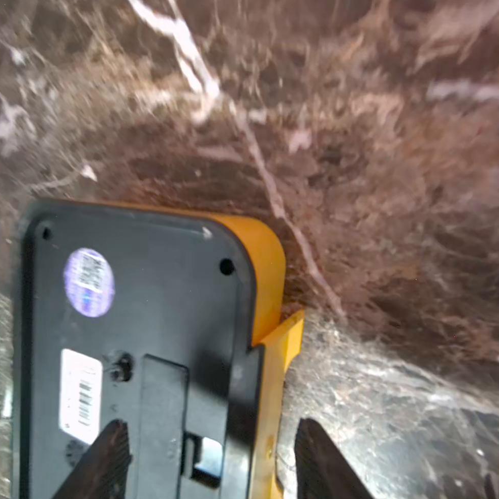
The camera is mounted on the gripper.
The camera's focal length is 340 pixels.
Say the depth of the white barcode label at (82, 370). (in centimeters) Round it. The white barcode label at (82, 370) sits about 13 centimeters away.
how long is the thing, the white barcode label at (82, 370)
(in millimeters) 31 millimeters end to end.
